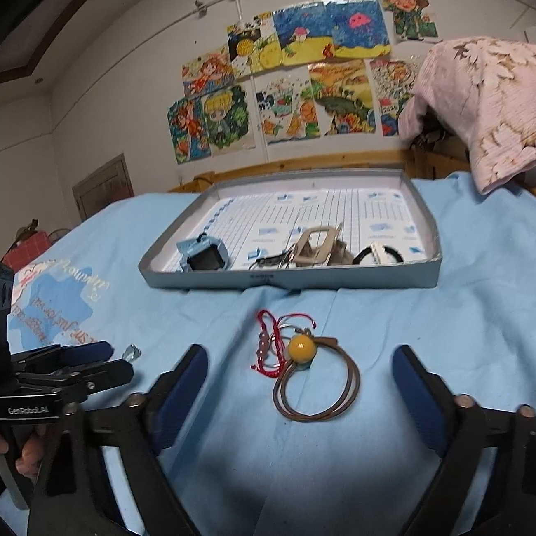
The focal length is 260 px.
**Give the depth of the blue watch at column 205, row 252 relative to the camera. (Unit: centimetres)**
26.3

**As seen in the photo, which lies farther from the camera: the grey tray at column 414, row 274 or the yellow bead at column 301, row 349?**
grey tray

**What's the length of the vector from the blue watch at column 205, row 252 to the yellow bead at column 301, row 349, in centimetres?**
16.6

